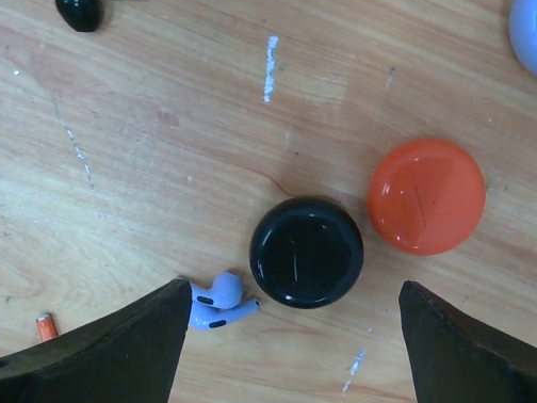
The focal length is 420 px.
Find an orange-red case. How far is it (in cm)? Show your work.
Location: (425, 195)
Edge pixels: (367, 197), (485, 197)
Apparent size = 485 - 367 = 118 px
Physical size ≈ 4.8 cm
Distance = focal length × physical size / apparent size = 420 × 4.8 / 118 = 17.1 cm
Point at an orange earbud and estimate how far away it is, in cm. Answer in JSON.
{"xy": [46, 325], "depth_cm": 19.4}
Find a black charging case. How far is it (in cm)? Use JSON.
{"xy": [306, 251], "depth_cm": 17.1}
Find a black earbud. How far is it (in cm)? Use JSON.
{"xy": [82, 4], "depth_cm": 15.5}
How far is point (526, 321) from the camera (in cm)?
20.6
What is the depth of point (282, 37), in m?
0.17
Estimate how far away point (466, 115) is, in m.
0.18
